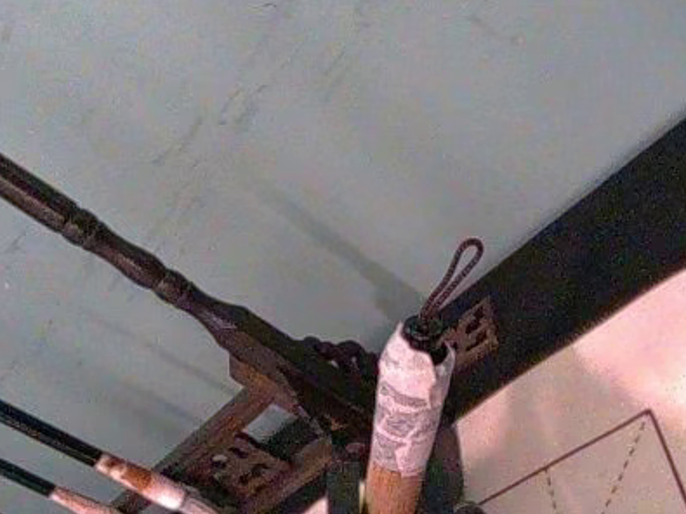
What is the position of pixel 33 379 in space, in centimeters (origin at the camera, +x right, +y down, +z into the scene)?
(-22.0, 8.7, 48.8)

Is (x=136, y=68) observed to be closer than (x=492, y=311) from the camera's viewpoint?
Yes

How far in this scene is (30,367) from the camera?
480 mm

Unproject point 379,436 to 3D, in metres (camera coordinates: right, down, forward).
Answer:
(0.008, 0.039, 0.148)

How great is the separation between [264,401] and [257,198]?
5.21 inches

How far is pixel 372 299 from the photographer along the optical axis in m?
0.432

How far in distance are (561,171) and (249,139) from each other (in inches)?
6.70

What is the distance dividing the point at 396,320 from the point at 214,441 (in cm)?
16.0

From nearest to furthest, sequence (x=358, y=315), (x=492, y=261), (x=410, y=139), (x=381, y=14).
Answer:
(x=381, y=14)
(x=410, y=139)
(x=492, y=261)
(x=358, y=315)

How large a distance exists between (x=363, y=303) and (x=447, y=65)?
162 millimetres

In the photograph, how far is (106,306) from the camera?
0.443 m

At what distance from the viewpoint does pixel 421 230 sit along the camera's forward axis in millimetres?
398

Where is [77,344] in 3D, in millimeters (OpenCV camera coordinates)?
(-180, 60, 465)

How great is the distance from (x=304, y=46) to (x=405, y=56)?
0.050 meters

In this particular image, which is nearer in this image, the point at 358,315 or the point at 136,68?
the point at 136,68

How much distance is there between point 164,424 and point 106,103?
0.850 ft

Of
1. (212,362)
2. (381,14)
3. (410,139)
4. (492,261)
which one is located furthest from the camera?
(212,362)

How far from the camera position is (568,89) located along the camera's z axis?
0.343 m

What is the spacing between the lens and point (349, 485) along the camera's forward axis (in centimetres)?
15.9

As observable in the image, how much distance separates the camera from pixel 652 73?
337 mm

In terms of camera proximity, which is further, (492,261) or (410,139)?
(492,261)

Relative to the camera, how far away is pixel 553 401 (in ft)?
0.987

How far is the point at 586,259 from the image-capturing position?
34.4 centimetres
